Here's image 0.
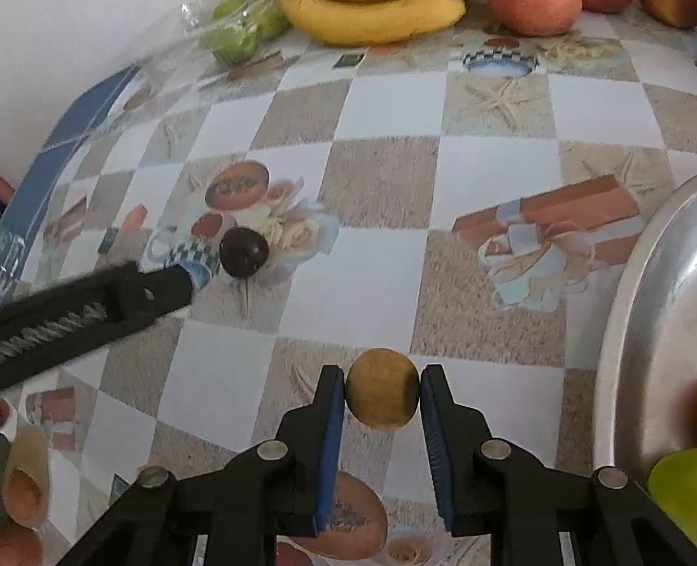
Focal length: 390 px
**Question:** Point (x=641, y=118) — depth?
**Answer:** 16.4 cm

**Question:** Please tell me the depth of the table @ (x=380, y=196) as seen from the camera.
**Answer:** 20.1 cm

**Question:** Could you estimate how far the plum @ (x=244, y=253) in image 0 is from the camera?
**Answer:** 19.6 cm

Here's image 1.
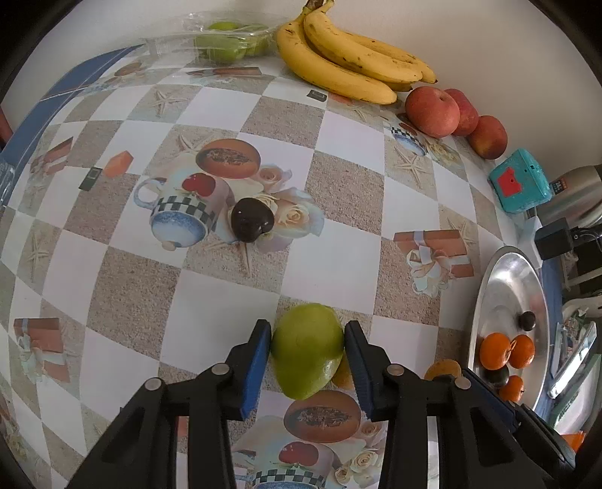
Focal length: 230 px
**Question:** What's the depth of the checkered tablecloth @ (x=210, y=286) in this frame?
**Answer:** 13.4 cm

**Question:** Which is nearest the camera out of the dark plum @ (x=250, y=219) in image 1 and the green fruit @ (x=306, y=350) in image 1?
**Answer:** the green fruit

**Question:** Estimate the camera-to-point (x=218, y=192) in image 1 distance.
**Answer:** 15.1 cm

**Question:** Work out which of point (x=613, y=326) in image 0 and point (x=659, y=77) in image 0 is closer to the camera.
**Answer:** point (x=613, y=326) in image 0

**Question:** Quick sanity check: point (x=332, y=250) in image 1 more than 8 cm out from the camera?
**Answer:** yep

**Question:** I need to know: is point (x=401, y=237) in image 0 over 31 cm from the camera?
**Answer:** nope

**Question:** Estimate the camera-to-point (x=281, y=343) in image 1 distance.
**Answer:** 10.8 cm

